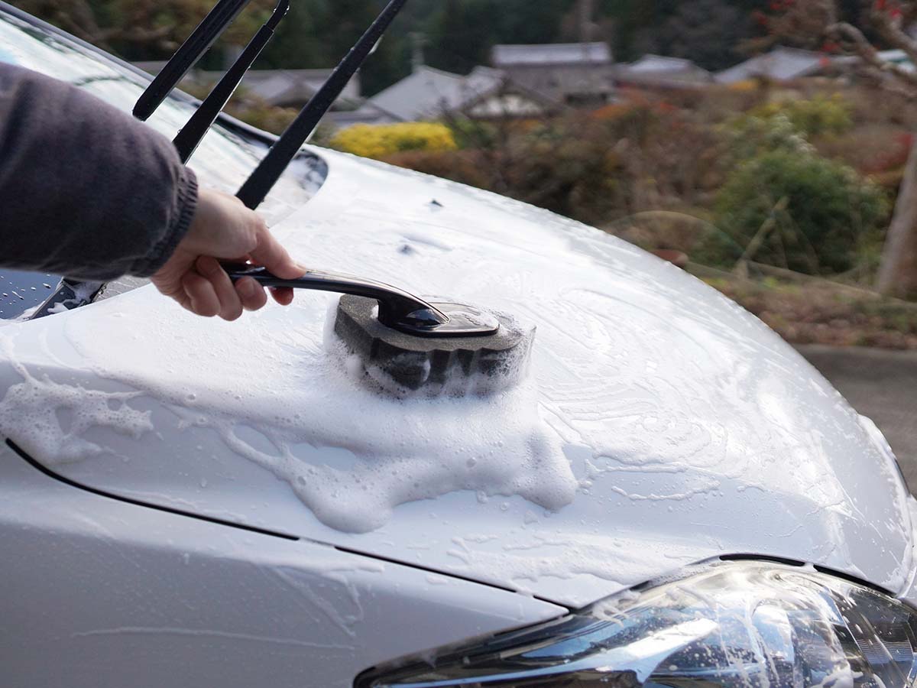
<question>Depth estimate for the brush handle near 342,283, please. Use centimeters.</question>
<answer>134.6 cm</answer>
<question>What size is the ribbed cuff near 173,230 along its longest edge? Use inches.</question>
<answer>3.8 in</answer>
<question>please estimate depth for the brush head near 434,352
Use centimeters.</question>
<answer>133.8 cm</answer>
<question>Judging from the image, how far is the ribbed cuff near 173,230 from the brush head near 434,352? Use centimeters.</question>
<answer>26.8 cm</answer>
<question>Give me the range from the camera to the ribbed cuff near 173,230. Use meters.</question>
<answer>1.226 m</answer>
